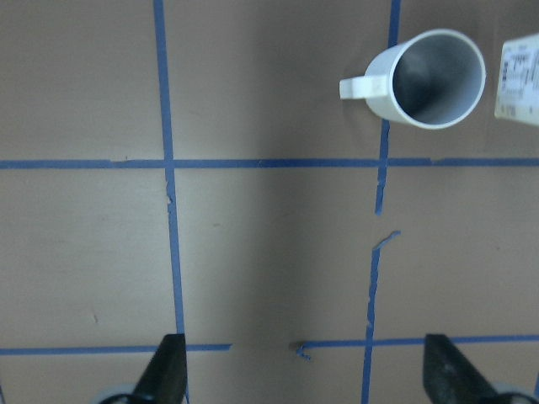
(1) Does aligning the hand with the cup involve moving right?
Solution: yep
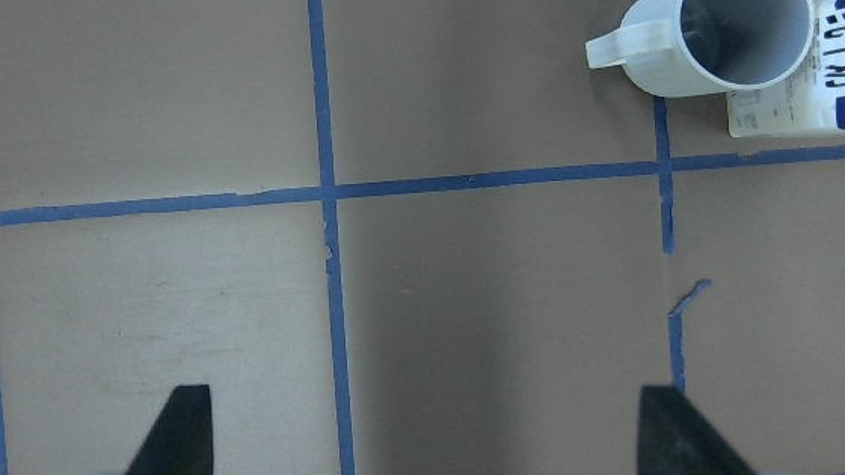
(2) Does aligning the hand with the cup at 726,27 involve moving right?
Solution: yep
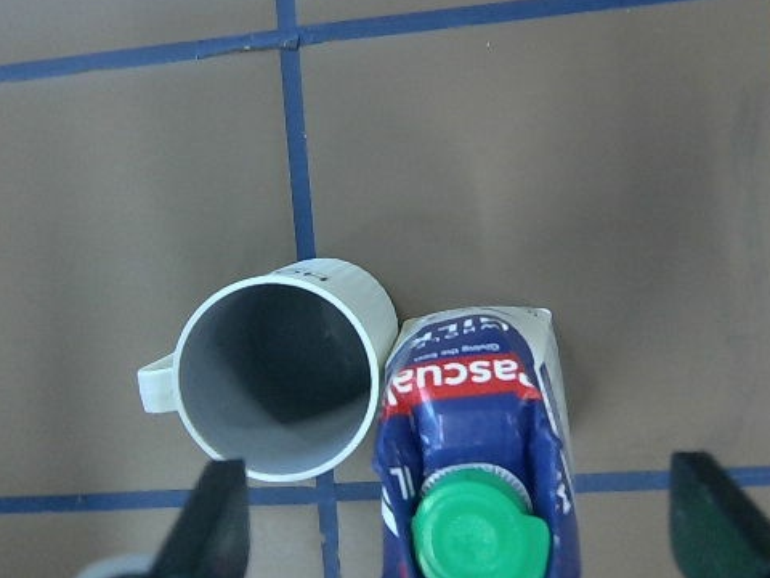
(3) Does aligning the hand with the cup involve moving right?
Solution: nope
